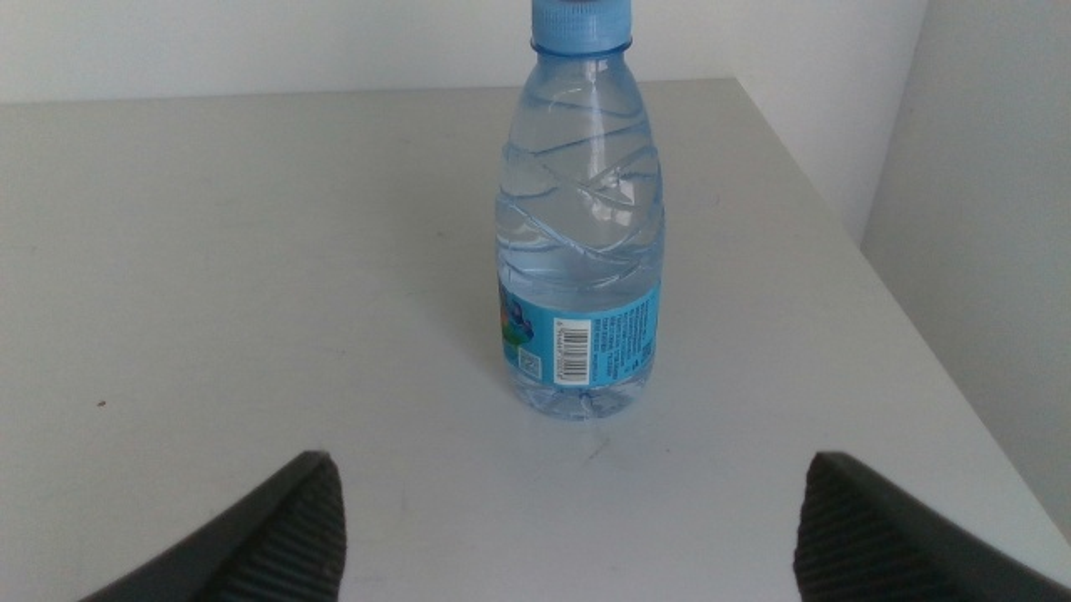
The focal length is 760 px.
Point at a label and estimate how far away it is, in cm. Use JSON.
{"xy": [574, 350], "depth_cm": 28.7}
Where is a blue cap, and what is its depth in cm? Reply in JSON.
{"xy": [559, 35], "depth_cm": 23.2}
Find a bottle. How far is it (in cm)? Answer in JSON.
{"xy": [578, 203], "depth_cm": 25.8}
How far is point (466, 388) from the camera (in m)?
0.338
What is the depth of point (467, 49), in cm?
60.2
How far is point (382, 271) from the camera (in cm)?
40.9
